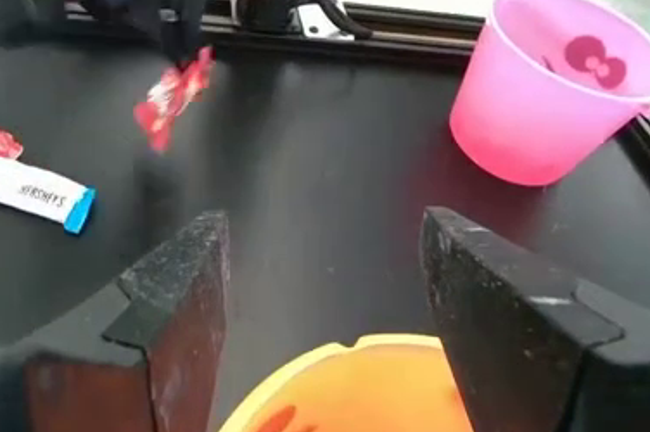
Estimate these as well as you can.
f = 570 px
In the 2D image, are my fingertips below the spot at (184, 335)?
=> No.
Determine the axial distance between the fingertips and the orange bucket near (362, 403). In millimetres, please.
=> Roughly 85 mm ahead of the tips.
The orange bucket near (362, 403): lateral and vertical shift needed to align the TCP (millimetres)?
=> 28 mm right and 125 mm down.
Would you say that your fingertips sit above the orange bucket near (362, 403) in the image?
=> Yes.
